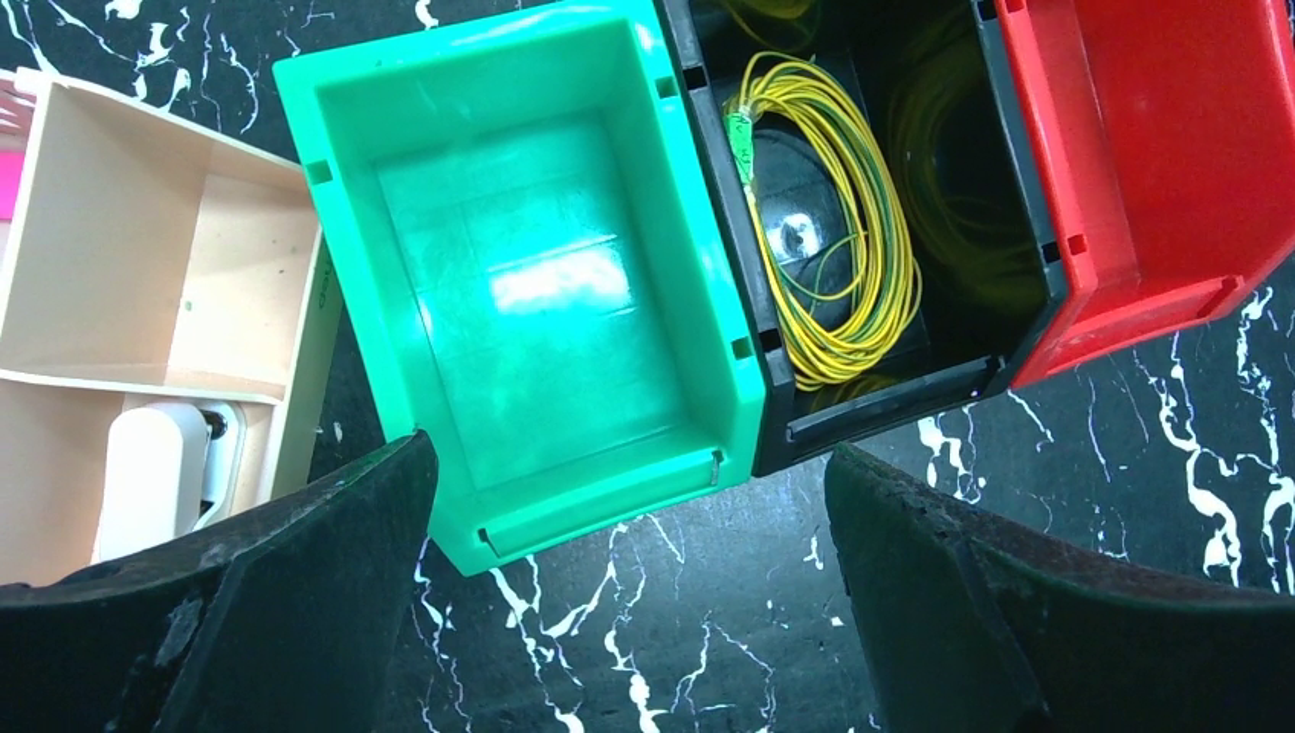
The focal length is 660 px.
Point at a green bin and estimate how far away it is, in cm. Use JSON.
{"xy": [492, 133], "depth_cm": 27.9}
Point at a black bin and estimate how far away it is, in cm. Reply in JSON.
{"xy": [910, 52], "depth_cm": 26.6}
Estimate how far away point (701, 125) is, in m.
0.215
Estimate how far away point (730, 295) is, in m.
0.218
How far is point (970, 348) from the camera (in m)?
0.285
